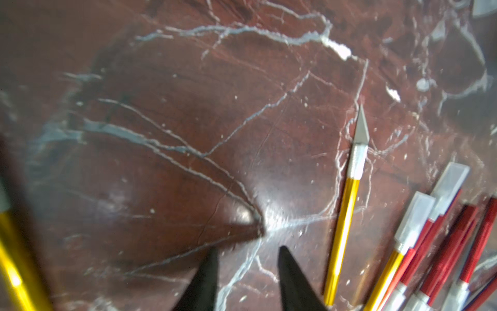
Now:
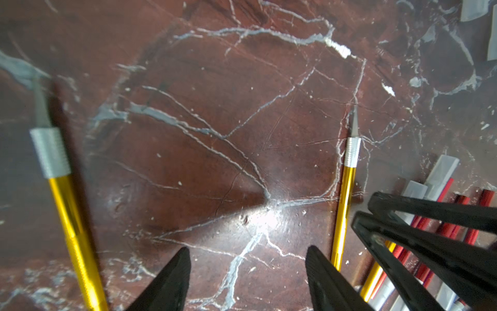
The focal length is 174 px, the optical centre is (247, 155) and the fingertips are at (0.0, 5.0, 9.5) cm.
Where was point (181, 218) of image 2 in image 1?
[155, 249]
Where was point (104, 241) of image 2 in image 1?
[61, 283]
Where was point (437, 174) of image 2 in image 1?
[444, 184]
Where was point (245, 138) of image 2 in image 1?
[229, 155]
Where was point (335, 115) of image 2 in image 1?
[333, 124]
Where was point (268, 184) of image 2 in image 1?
[257, 205]
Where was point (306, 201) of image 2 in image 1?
[303, 220]
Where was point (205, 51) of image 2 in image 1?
[177, 55]
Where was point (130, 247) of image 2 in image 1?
[95, 287]
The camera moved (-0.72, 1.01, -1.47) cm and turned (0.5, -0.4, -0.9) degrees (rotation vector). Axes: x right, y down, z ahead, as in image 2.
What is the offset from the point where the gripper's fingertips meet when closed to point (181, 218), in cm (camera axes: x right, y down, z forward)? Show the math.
In image 1: (155, 249)
Lens distortion: small
Without the rotation = (155, 249) rotated by (-0.5, 0.4, 0.9) degrees = (155, 249)
Disparity in y = 249 - 218 = 31 px
Pixels from centre = 249 - 155 = 94 px
Depth = (focal length * move down - pixels from centre * move ahead) / disparity = (174 * 1.01 - 94 * (-1.47)) / 31 = (175.74 - (-138.18)) / 31 = 313.92 / 31 = 10.1 cm
Right of the camera ≈ -3.9 cm
Down from the camera ≈ 3.4 cm
Offset = (right, down, depth) - fingertips = (-3.9, 3.4, 10.1) - (0.0, 5.0, 9.5) = (-3.9, -1.6, 0.6) cm
Would the fingertips close on that exact spot? maybe
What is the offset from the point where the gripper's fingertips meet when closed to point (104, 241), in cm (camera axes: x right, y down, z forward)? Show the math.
In image 1: (61, 283)
Lens distortion: small
Without the rotation = (61, 283) rotated by (-0.5, 0.4, 0.9) degrees = (60, 281)
Disparity in x = 60 - 104 = -44 px
Pixels from centre = 60 - 247 = -187 px
Depth = (focal length * move right - pixels from centre * move ahead) / disparity = (174 * (-0.72) - (-187) * (-1.47)) / (-44) = (-125.28 - 274.89) / (-44) = -400.17 / (-44) = 9.1 cm
Right of the camera ≈ -7.5 cm
Down from the camera ≈ 4.2 cm
Offset = (right, down, depth) - fingertips = (-7.5, 4.2, 9.1) - (0.0, 5.0, 9.5) = (-7.5, -0.8, -0.4) cm
Would the fingertips close on that exact spot? no
